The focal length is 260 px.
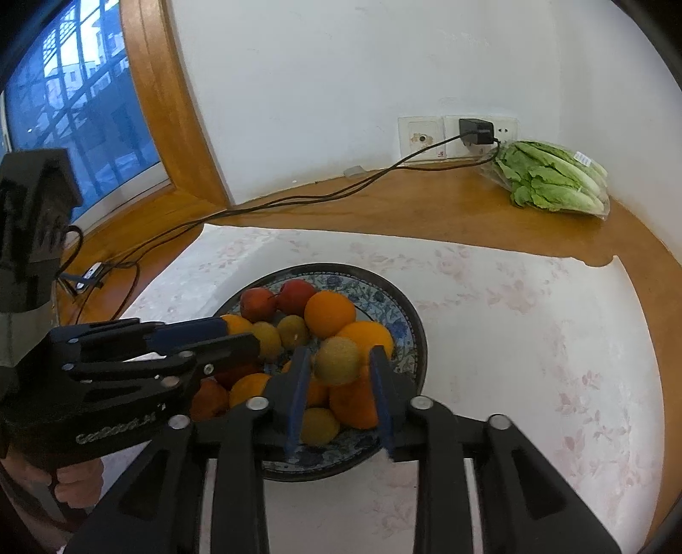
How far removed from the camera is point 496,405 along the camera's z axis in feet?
0.43

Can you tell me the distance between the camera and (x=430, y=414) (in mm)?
72

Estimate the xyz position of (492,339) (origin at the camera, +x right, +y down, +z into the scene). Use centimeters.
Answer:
(11.0, 3.9, 16.7)

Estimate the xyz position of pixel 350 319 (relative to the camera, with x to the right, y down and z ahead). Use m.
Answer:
(0.006, 0.022, 0.175)

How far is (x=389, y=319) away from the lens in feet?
0.62

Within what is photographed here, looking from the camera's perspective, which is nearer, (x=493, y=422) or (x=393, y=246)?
(x=493, y=422)

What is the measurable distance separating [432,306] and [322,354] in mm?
118

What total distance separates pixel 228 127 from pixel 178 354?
16.34 inches

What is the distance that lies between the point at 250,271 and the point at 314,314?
0.14 metres

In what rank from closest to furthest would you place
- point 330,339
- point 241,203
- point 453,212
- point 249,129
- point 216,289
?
1. point 330,339
2. point 216,289
3. point 453,212
4. point 249,129
5. point 241,203

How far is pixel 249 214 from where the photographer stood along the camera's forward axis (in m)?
0.41

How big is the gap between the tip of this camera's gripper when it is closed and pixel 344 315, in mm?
47

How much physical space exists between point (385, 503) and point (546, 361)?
143 millimetres

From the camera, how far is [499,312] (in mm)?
182

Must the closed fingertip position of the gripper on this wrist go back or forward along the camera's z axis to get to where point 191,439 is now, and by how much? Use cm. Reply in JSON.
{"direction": "back", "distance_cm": 7.0}

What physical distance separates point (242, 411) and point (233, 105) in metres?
0.46

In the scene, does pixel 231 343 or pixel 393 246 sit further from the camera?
pixel 393 246

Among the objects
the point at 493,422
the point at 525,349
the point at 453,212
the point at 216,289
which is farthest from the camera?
the point at 453,212

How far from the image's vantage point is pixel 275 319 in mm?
202

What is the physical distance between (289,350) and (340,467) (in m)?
0.09

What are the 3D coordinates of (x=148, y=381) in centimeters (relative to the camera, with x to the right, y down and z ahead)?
(-7.2, 3.5, 7.3)

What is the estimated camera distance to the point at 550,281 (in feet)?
0.62

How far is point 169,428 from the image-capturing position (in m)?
0.06

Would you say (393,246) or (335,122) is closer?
(393,246)

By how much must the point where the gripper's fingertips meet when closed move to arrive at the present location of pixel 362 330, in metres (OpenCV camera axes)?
(0.012, -0.010, 0.027)

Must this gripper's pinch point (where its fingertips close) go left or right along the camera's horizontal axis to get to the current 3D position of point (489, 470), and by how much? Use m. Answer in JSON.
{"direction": "right", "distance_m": 0.041}

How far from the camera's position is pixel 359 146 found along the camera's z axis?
0.42 m
